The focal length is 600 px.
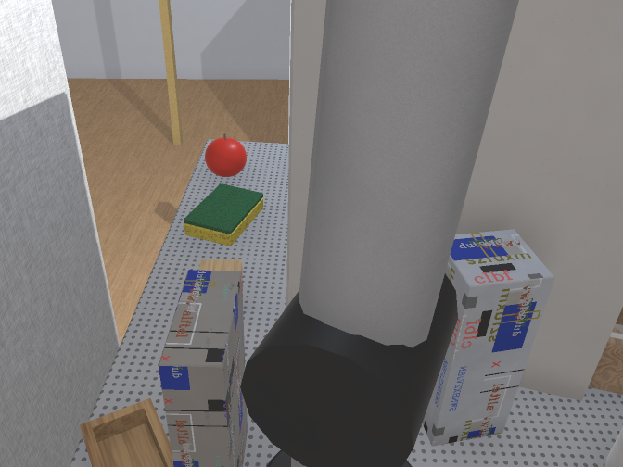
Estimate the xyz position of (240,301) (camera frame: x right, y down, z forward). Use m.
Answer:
(-0.051, 0.049, 0.436)

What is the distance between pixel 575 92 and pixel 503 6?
23.9 centimetres

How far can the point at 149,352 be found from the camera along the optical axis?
2.004ft

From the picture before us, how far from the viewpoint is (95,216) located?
2513 mm

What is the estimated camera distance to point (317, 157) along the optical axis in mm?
271

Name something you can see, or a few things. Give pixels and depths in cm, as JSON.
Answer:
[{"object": "box", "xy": [487, 334], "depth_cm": 45.5}, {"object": "sponge", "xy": [223, 214], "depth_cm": 78.0}]

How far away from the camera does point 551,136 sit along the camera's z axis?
44.2 cm

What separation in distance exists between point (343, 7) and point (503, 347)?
332mm

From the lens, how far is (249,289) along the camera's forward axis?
2.286 feet

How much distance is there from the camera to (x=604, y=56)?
40.1cm

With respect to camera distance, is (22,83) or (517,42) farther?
(22,83)

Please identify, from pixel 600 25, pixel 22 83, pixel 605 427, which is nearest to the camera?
pixel 600 25

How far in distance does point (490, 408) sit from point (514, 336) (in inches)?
3.36

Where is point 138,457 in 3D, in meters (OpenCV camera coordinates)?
(-0.144, 0.187, 0.508)

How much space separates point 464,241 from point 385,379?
0.21 metres

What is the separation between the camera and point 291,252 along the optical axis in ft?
1.89

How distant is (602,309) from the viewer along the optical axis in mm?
510
